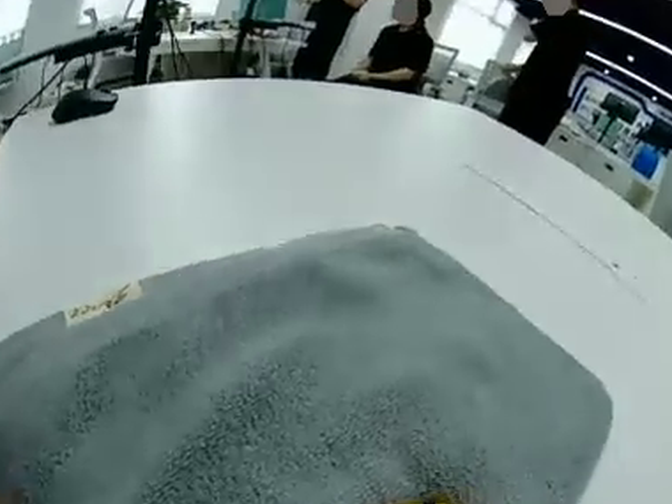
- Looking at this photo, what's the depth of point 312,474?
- roughly 9.9 cm
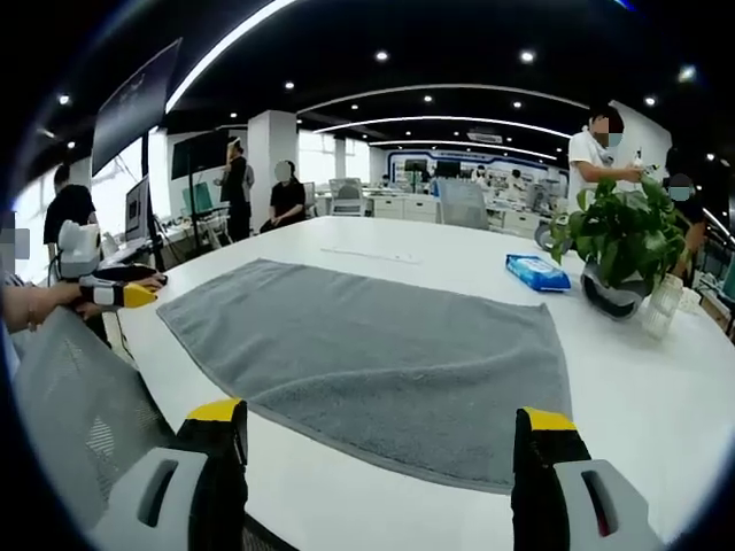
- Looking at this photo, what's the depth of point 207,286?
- roughly 46.1 cm
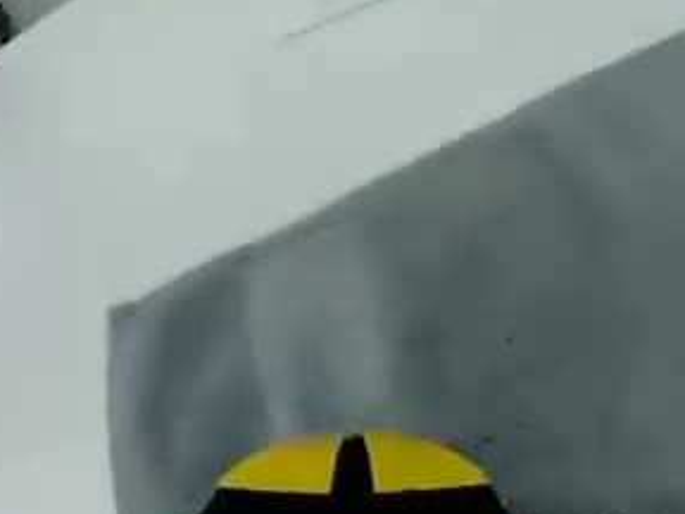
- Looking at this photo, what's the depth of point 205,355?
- roughly 15.5 cm
